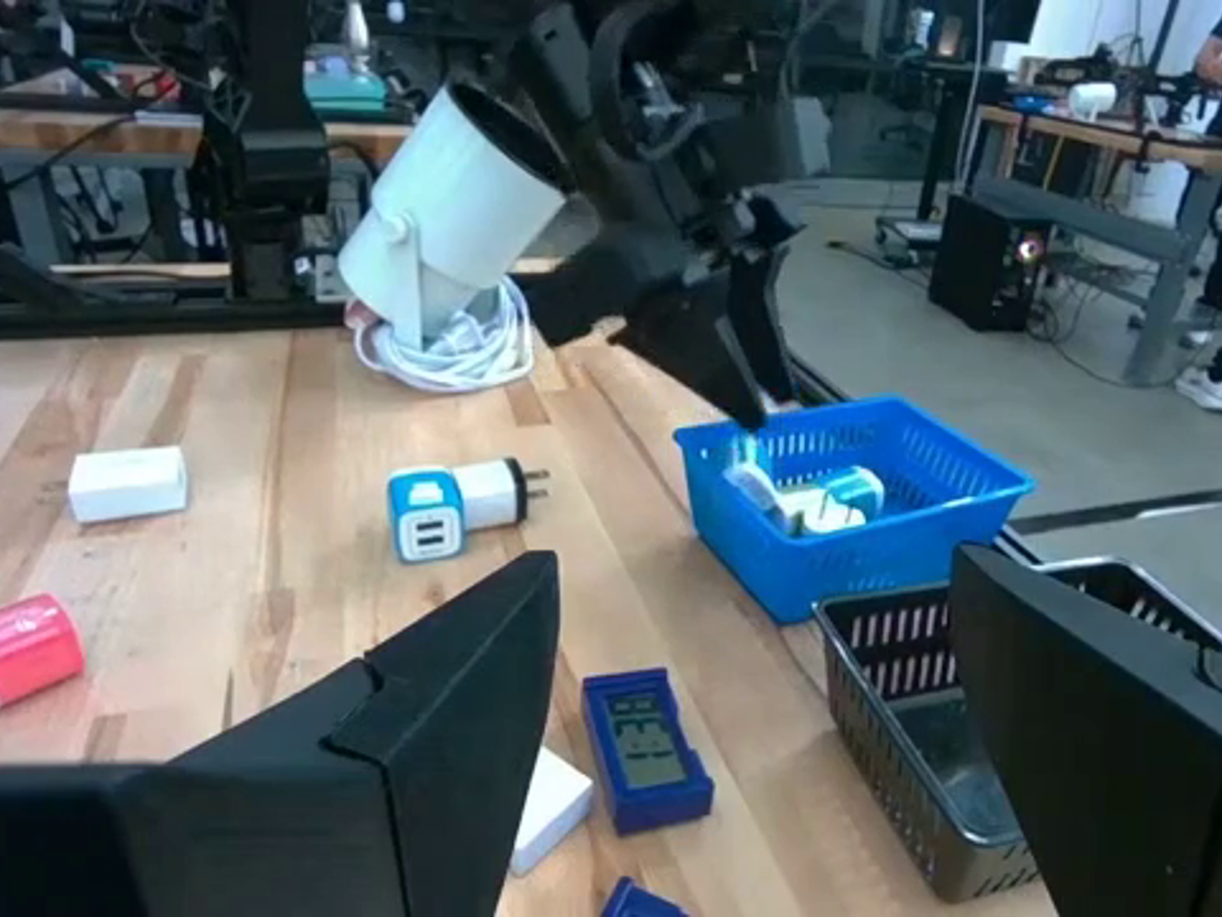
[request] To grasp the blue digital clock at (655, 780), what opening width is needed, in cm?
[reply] 3.5 cm
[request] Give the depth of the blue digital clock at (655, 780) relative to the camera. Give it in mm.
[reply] 294 mm
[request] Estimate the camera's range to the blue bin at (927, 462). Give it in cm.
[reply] 46.8 cm
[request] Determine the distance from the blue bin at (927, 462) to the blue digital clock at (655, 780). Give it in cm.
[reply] 25.3 cm
